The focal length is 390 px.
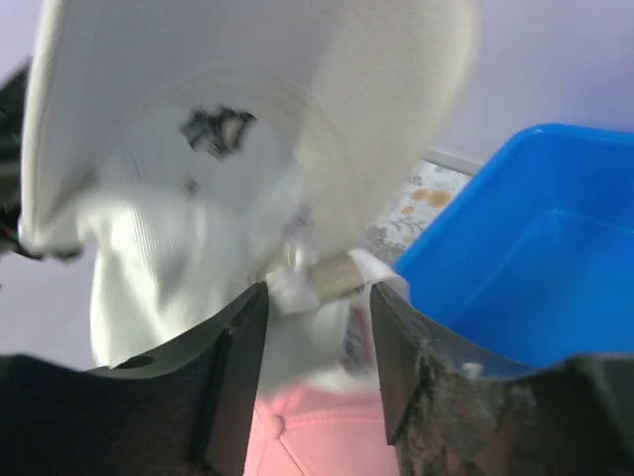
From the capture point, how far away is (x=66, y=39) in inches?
3.96

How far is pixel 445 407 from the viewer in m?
0.06

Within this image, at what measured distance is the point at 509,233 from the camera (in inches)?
20.17

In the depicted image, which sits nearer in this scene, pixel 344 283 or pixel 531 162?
pixel 344 283

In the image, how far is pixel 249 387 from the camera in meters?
0.12

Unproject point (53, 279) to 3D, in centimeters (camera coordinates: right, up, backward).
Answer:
(-46.0, -6.3, -66.2)

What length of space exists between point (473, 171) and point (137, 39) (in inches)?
24.44

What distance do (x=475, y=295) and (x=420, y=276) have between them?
103 millimetres

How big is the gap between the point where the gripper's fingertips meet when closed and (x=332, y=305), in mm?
16

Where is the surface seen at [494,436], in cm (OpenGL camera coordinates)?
(2.4, -2.7, -5.3)

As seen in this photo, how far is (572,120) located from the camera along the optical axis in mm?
461

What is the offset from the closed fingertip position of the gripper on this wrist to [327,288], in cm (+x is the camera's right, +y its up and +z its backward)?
(0.4, 0.0, -1.1)

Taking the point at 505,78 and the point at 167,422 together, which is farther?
the point at 505,78

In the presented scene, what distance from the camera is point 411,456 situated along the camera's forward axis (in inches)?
3.43

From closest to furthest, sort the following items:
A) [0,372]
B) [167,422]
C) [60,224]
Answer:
[0,372] → [167,422] → [60,224]

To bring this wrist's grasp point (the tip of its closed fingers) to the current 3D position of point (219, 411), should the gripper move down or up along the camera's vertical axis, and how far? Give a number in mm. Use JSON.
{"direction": "down", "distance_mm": 18}

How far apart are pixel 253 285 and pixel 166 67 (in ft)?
0.27

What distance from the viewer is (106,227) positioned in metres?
0.13

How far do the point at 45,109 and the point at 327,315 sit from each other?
0.12 meters

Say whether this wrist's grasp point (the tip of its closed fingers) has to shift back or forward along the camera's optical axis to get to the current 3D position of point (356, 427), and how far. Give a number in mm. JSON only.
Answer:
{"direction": "forward", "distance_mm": 99}

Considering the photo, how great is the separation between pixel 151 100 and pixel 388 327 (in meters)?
0.11

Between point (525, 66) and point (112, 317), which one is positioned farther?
point (525, 66)

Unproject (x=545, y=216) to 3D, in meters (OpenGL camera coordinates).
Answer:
(0.304, 0.035, -0.520)

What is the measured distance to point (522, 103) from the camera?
49.8cm

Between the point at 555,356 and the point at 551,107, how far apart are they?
296 millimetres

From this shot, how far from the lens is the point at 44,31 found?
3.83 inches

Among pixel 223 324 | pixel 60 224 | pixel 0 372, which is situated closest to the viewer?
pixel 0 372
